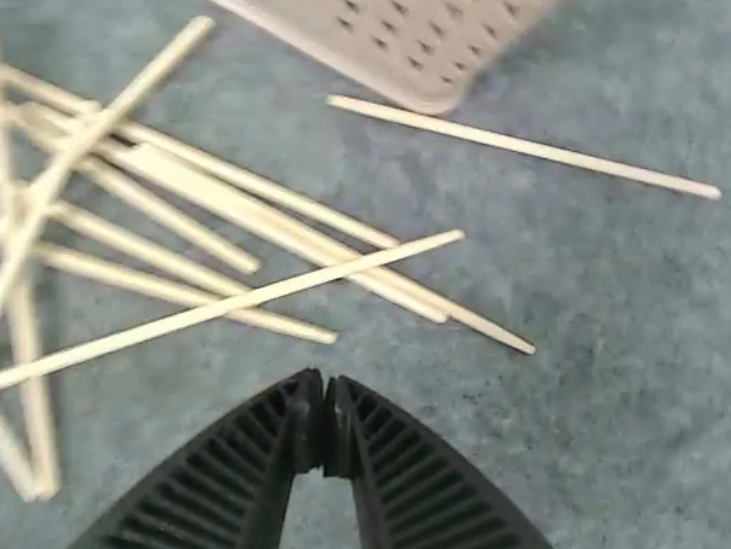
Of pixel (144, 397) and pixel (730, 80), the camera is farther from pixel (730, 80).
Pixel (68, 445) is at a depth of 25.7 cm.
From the viewpoint of this photo, pixel (680, 534) is 30.5 cm away.
Pixel (159, 201) and pixel (592, 50) differ in depth, and the closer of them is pixel (159, 201).
The depth of pixel (551, 495) is 29.4 cm.
